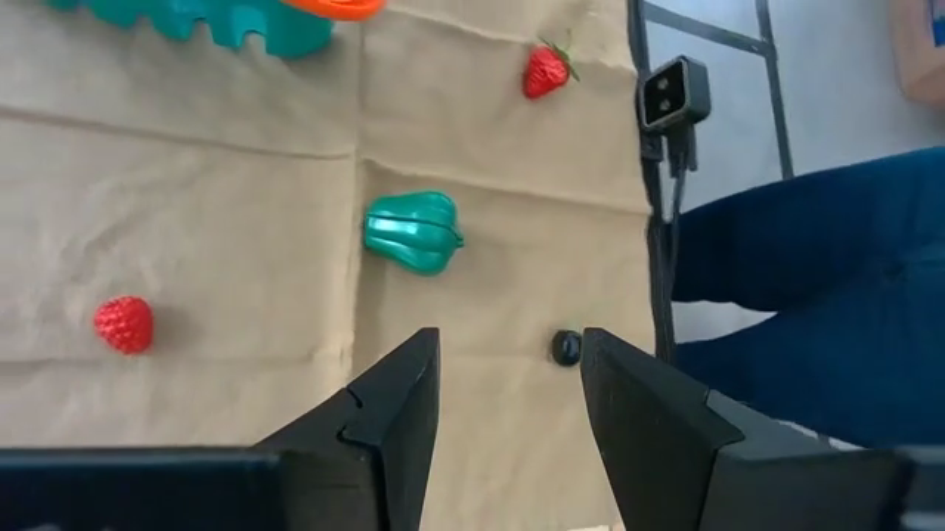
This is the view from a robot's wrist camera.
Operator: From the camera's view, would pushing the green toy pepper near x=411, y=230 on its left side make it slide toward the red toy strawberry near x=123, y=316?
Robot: no
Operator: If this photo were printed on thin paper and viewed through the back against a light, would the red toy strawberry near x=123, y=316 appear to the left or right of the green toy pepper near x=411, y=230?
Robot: right
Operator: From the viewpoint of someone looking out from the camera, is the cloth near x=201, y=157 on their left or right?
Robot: left
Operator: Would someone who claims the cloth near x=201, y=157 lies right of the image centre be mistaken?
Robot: yes
